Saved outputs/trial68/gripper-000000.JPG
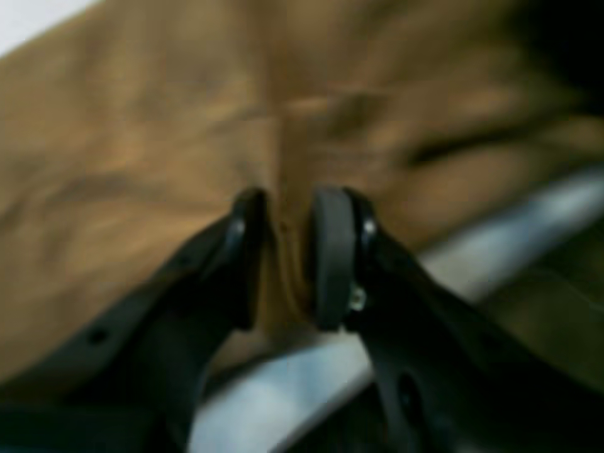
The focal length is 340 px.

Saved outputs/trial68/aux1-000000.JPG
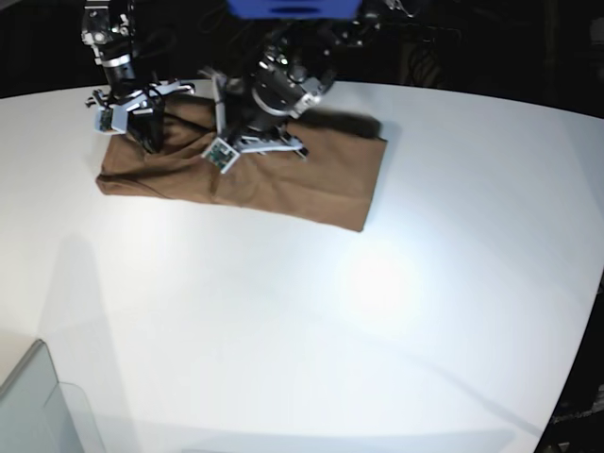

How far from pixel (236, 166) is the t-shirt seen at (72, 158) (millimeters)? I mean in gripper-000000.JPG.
64 millimetres
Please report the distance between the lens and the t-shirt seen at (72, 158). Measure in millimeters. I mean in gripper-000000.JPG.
124 millimetres
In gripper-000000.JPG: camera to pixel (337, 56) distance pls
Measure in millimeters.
117 millimetres
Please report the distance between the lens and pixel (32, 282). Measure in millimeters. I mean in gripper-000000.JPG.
127 millimetres
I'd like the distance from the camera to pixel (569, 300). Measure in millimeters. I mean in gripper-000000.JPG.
124 millimetres
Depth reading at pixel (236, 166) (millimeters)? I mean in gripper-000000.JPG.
116 millimetres
